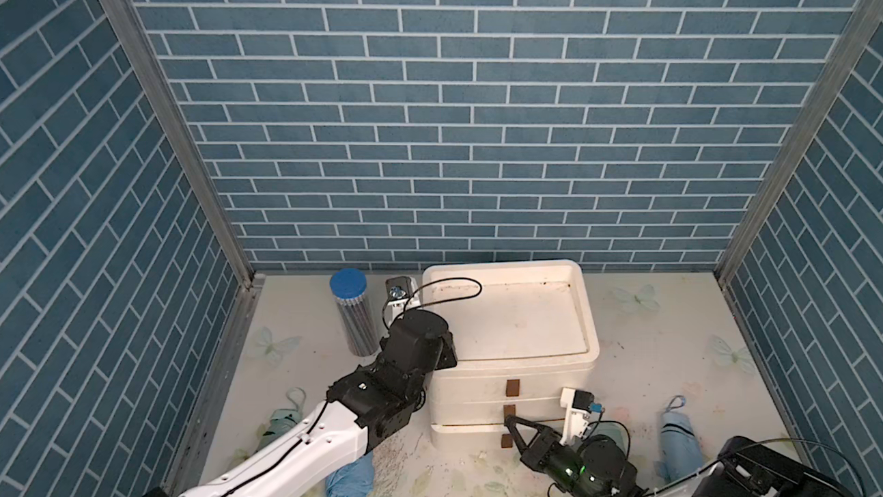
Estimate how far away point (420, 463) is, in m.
0.930
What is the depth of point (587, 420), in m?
0.795
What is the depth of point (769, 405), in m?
1.025
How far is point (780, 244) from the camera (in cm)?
107.0
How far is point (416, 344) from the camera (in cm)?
57.9
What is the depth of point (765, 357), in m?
1.129
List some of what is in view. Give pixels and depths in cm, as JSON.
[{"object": "pencil tube blue lid", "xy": [349, 286], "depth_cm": 93.3}]
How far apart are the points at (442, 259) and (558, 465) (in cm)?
64.3
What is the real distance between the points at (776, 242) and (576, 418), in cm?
65.4
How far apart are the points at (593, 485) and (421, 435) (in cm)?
38.4
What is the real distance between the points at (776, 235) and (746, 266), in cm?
13.1
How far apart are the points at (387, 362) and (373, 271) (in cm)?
71.8
